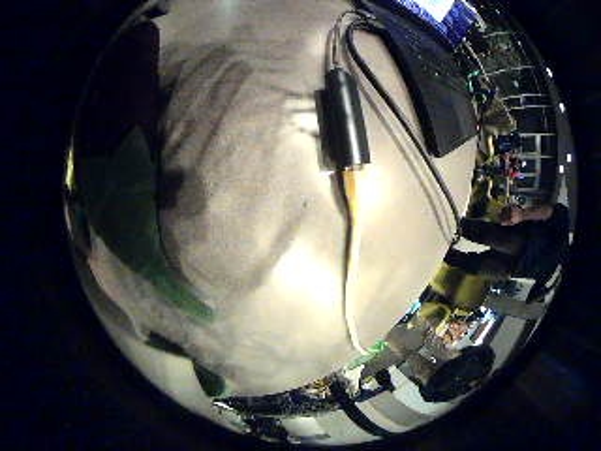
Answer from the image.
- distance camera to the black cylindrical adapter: 76 millimeters
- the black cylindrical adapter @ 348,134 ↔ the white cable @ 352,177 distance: 25 millimeters
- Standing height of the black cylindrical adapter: 20 millimeters
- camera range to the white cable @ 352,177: 84 millimeters
